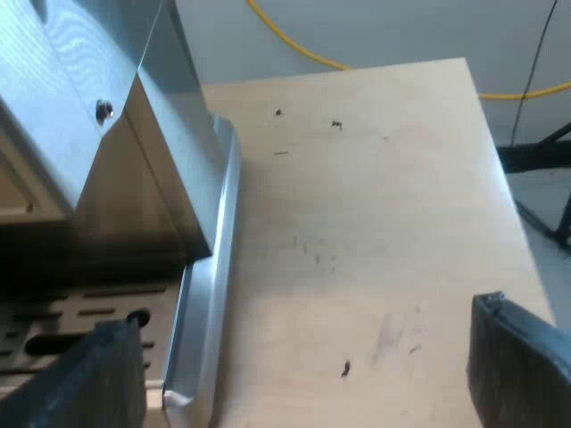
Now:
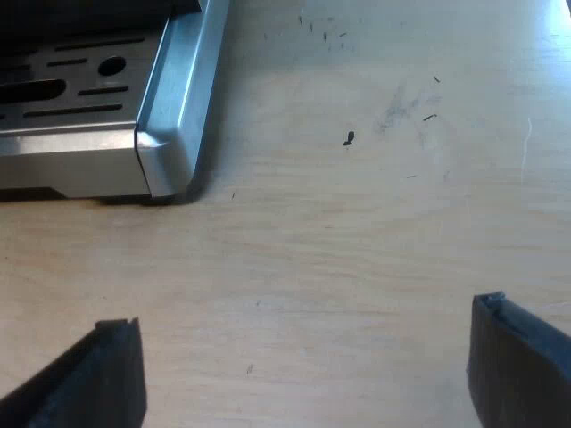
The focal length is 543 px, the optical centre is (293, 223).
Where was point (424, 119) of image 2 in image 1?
[410, 351]
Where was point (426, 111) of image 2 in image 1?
[411, 342]
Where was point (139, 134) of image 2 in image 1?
[166, 393]
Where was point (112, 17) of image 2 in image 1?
[136, 263]
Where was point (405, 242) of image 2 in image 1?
out of view
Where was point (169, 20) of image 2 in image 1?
[185, 270]
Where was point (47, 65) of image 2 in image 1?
[78, 313]
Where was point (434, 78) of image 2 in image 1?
[416, 307]
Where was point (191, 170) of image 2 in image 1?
[209, 412]
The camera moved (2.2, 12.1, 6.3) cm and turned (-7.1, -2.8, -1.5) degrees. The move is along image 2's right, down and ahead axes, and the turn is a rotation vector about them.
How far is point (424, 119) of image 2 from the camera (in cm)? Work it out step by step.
Same point in image 1: (410, 351)
Lens distortion: small
Without the rotation = (410, 351) rotated by (7.1, 2.8, 1.5) degrees = (433, 286)
Disparity in y = 286 − 119 = 167 px
Pixels from centre = 286 − 223 = 63 px
Depth = (focal length × move down − pixels from centre × move ahead) ÷ disparity = (543 × 12.1 − 63 × 6.3) ÷ 167 = (6570.3 − 396.9) ÷ 167 = 6173.4 ÷ 167 = 37.0 cm
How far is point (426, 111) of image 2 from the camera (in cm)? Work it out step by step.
Same point in image 1: (411, 342)
Lens distortion: small
Without the rotation = (411, 342) rotated by (7.1, 2.8, 1.5) degrees = (434, 277)
Disparity in y = 277 − 111 = 166 px
Pixels from centre = 277 − 223 = 54 px
Depth = (focal length × move down − pixels from centre × move ahead) ÷ disparity = (543 × 12.1 − 54 × 6.3) ÷ 166 = (6570.3 − 340.2) ÷ 166 = 6230.1 ÷ 166 = 37.5 cm
